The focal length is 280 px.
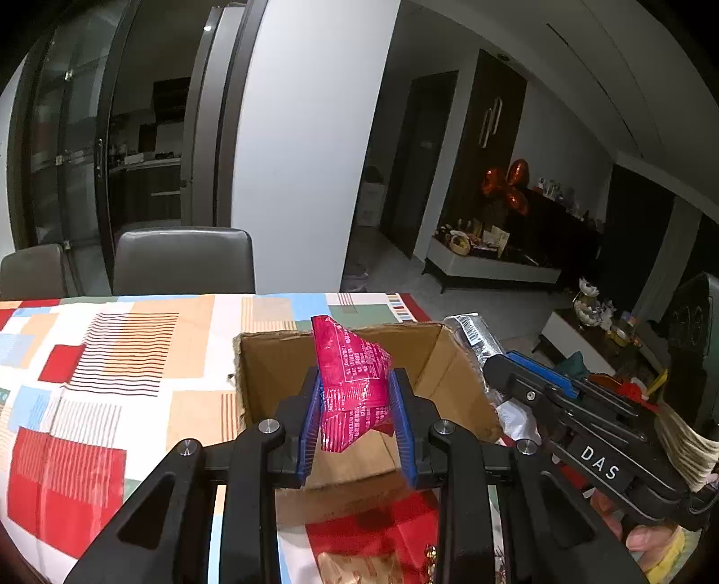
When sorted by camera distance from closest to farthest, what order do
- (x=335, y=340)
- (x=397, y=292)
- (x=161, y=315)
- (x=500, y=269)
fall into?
(x=335, y=340) → (x=161, y=315) → (x=397, y=292) → (x=500, y=269)

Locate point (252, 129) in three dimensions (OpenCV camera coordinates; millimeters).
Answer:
(-441, -750, 945)

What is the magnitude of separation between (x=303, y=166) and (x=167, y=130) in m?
2.86

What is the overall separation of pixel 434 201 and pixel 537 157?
1.39 m

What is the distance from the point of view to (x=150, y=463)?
0.723 feet

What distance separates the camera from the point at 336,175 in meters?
1.19

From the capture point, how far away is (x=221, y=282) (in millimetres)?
573

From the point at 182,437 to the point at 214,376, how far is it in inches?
4.42

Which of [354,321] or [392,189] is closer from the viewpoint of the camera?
[354,321]

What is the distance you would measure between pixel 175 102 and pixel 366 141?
2.87 m

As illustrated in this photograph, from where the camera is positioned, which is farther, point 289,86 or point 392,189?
point 392,189

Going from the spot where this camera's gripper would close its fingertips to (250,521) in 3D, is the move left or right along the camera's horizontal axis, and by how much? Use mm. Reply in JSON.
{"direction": "left", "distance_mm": 24}

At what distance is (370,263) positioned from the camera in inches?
102.81

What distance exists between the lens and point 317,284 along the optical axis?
1515 millimetres

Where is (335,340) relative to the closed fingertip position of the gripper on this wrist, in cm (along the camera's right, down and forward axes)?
(-1.0, -1.8, 0.3)

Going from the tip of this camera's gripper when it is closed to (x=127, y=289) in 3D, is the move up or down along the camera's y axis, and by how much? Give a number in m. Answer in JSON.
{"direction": "up", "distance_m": 0.073}

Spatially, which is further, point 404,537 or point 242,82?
point 242,82

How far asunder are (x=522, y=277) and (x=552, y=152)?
61.81 inches

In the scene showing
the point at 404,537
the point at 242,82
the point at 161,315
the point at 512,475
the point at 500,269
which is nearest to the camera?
the point at 512,475

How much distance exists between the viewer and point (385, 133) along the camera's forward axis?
3087 millimetres

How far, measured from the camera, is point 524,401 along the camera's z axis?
121mm

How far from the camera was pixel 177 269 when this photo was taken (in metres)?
0.54

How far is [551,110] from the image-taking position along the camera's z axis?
6.164ft

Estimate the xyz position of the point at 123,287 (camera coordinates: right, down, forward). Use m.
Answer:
(-0.554, -0.042, 0.485)

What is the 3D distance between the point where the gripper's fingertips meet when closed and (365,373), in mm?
5

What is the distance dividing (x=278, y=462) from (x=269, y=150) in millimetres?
1247

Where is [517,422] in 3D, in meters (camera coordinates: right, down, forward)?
(0.095, 0.068, 0.132)
